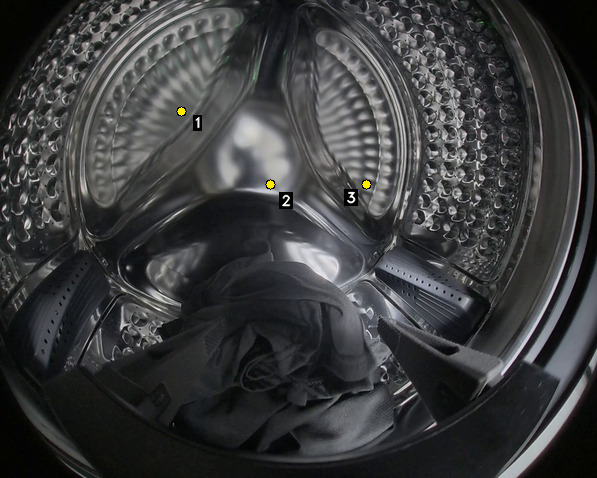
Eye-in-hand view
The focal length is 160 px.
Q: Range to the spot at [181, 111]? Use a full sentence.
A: By my estimate, the spot at [181, 111] is 106 mm from the camera.
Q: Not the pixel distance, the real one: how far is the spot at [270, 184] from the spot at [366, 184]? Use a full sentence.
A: The real-world distance between the spot at [270, 184] and the spot at [366, 184] is approximately 142 mm.
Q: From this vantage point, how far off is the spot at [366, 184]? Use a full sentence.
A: The spot at [366, 184] appears at a camera distance of 219 mm.
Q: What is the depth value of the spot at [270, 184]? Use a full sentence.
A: The estimated depth of the spot at [270, 184] from the camera is 159 mm.
